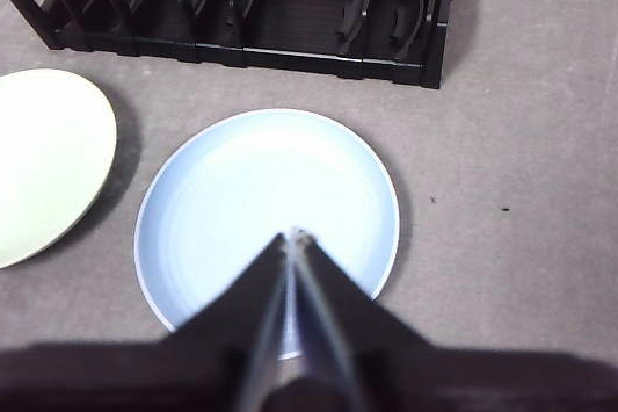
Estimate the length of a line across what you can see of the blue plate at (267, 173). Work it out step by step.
Actual span ~ 20.3 cm
Edges: (136, 232), (393, 191)
Apparent span = sqrt((393 - 136)**2 + (232 - 191)**2) = 260 px
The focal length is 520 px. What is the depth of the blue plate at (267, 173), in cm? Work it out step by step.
Distance from the camera = focal length * actual span / apparent span = 520 * 20.3 / 260 = 40.6 cm
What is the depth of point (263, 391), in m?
0.092
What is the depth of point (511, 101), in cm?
43.9
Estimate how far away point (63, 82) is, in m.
0.498
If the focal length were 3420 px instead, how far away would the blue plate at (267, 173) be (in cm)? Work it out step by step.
Distance from the camera = focal length * actual span / apparent span = 3420 * 20.3 / 260 = 267.0 cm
